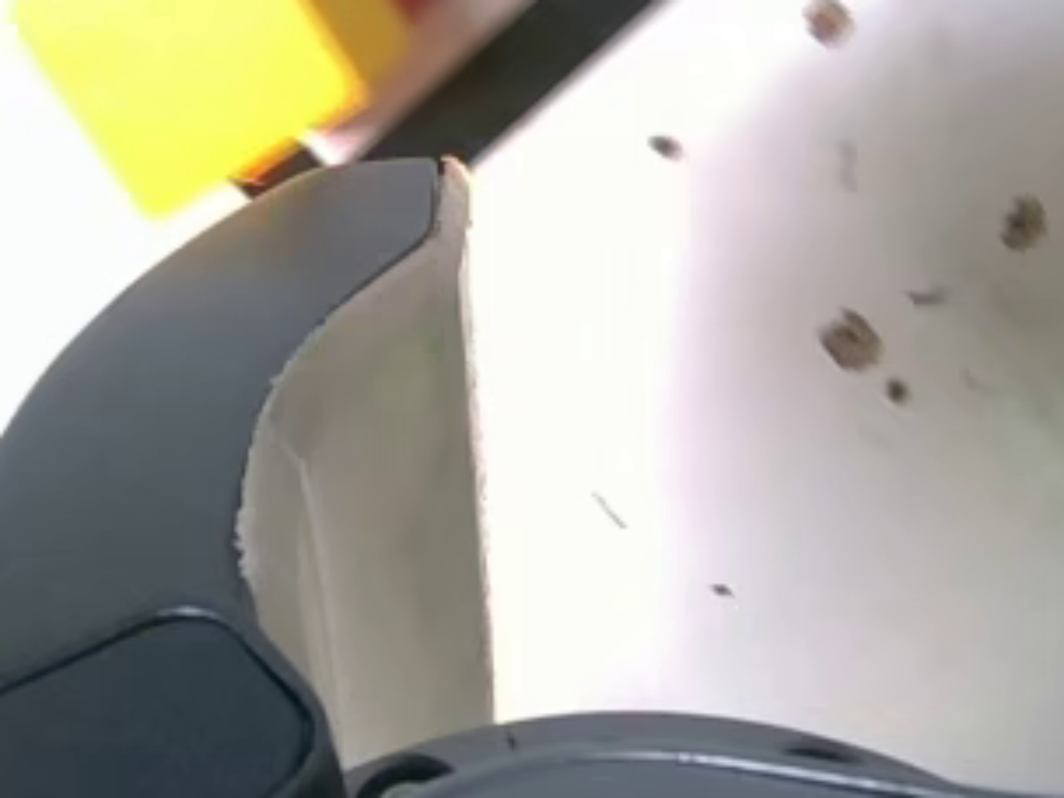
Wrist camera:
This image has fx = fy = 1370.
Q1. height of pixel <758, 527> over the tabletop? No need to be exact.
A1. About 0 millimeters.

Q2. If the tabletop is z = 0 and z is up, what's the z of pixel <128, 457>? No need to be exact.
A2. About 194 millimeters.

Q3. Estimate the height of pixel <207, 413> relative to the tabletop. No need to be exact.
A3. About 190 millimeters.

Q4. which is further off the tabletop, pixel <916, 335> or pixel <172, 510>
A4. Pixel <172, 510>.

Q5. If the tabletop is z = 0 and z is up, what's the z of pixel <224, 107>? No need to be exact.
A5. About 83 millimeters.

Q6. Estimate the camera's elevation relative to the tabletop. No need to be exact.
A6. About 267 millimeters.

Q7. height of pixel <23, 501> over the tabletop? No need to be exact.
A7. About 198 millimeters.

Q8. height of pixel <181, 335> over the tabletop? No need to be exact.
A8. About 182 millimeters.

